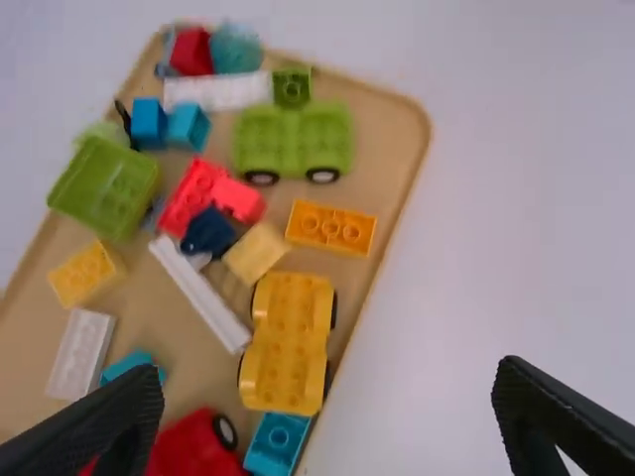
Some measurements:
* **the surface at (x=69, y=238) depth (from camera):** 32.4 cm
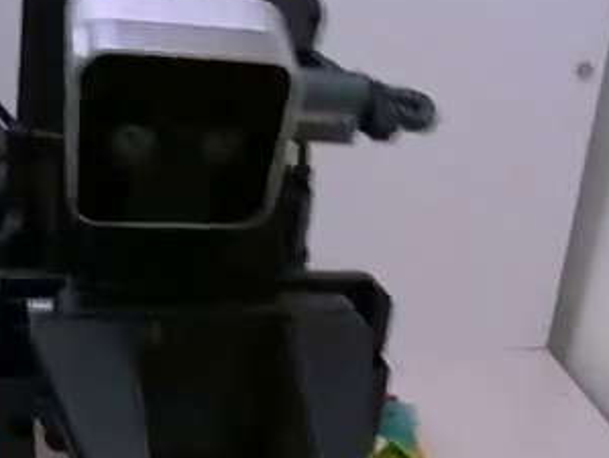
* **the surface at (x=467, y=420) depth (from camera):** 75.5 cm
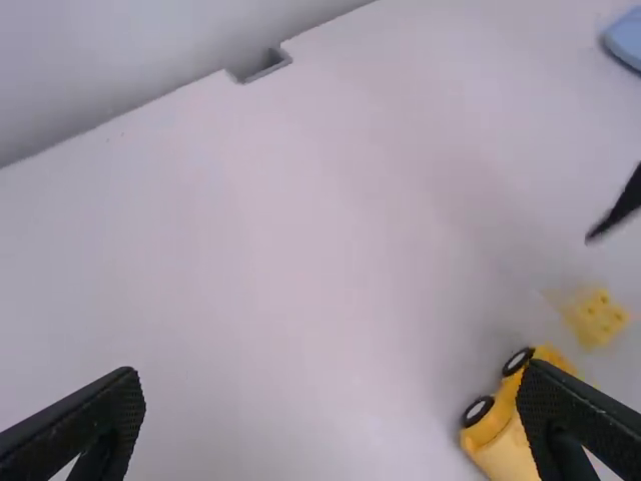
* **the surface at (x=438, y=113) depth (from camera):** 39.3 cm
